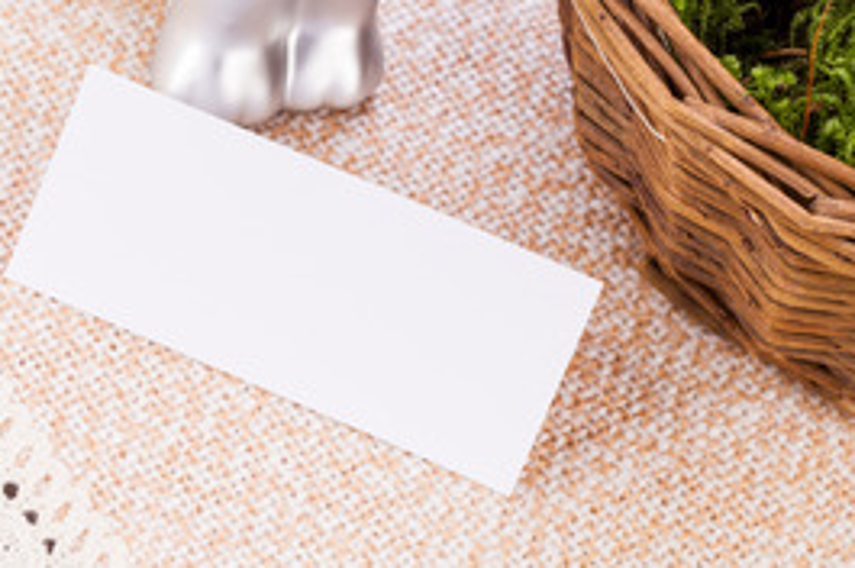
Along the camera's viewing axis, the white paper card at <301, 282> is 474 millimetres out.
Taking its longest dimension, the white paper card at <301, 282> measures about 80 millimetres.
